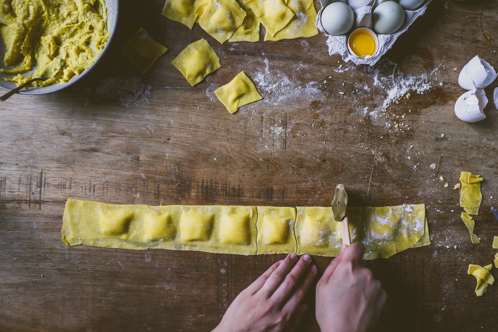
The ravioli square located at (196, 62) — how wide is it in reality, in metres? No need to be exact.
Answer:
0.05 metres.
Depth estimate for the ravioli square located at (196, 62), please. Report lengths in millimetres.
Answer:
398 millimetres.
